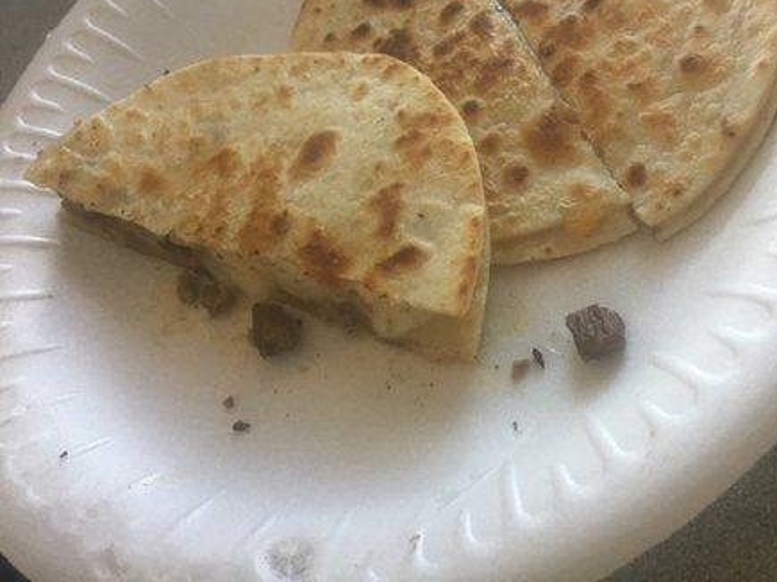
<question>Tell me how far into the scene the meat crumb seen at x=597, y=331 sits, measured from the camera.</question>
<answer>Approximately 28.0 cm.</answer>
<question>So how far away from us is the flour tortilla seen at x=299, y=186 in this picture?</question>
<answer>That's 30.9 cm.</answer>
<question>Give me the depth of pixel x=111, y=413.</question>
<answer>29.8 cm, roughly.</answer>
<question>Pixel x=345, y=122 is how far from the camera?</question>
<answer>It's about 31.6 cm away.</answer>
<question>Give me the range from the camera to pixel x=683, y=56.</question>
<answer>30.6 cm from the camera.</answer>
<question>Depth reading at pixel x=434, y=113?</question>
<answer>About 30.9 cm.</answer>
